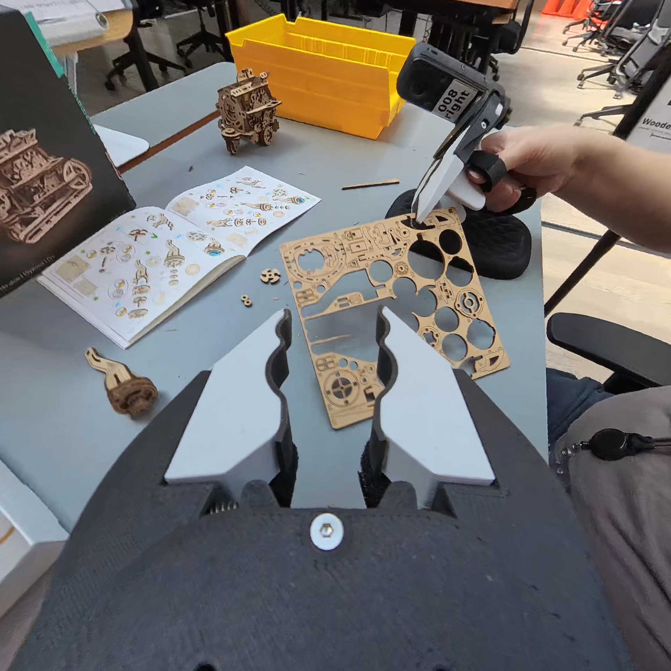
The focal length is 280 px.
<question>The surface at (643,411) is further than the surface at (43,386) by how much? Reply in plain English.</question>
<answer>It's 6.7 centimetres farther away.</answer>
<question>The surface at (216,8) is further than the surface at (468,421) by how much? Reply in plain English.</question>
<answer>It's 220.2 centimetres farther away.</answer>
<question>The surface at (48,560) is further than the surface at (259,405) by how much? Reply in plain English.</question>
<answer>It's 8.2 centimetres farther away.</answer>
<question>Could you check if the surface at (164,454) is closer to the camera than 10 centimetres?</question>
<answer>yes</answer>
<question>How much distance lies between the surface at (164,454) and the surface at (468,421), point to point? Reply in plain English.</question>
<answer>Around 7.7 centimetres, point to point.</answer>
